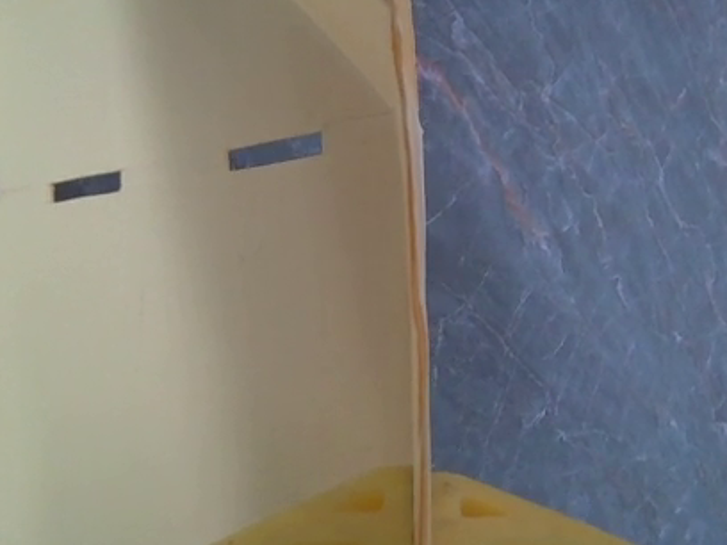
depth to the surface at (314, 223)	123 millimeters
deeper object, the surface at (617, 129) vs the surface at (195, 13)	the surface at (617, 129)
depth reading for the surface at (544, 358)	247 millimeters
